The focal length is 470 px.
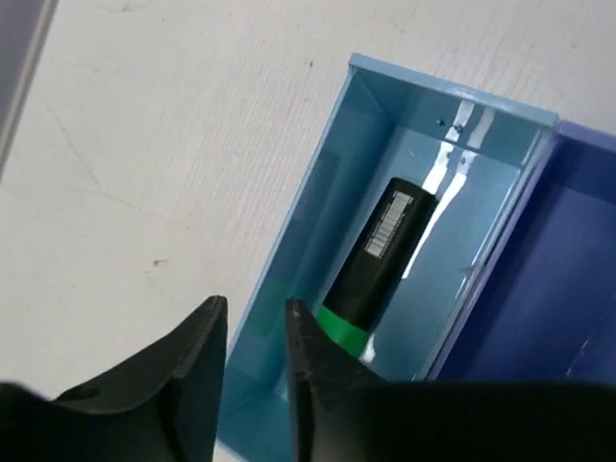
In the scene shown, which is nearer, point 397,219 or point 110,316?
point 397,219

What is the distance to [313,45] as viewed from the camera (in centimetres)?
26.5

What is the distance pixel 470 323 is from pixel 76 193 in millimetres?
267

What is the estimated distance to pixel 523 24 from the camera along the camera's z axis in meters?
0.23

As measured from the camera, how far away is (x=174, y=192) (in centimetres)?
29.2

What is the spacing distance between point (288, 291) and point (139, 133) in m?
0.16

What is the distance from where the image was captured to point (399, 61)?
0.25 metres

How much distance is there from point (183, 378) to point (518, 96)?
0.21 meters

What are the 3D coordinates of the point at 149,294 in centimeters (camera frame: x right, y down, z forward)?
(-10.2, 4.1, 29.5)

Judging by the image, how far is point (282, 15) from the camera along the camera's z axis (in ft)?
0.90

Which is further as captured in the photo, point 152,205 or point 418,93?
point 152,205

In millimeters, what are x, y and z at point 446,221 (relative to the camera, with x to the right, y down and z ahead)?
(66, -4, 233)

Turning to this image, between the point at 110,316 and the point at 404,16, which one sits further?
the point at 110,316

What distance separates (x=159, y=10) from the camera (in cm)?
30.3

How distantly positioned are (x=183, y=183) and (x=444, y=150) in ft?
0.50

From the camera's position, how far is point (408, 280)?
0.778 ft

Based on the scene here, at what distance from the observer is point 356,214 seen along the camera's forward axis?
9.64 inches
